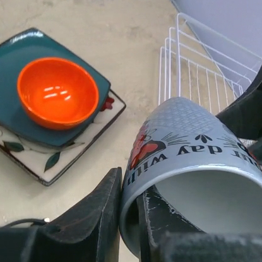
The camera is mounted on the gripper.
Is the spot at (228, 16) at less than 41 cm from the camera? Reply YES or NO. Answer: NO.
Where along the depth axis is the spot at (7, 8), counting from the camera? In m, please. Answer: Roughly 0.536 m from the viewpoint.
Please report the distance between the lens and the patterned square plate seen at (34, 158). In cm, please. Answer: I'd say 39.4 cm.
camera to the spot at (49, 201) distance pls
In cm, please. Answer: Looks like 41.8 cm.
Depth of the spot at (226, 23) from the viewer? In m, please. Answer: The camera is 0.794 m from the spot at (226, 23).
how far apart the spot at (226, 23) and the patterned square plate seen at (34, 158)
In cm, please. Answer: They're about 68.3 cm apart.
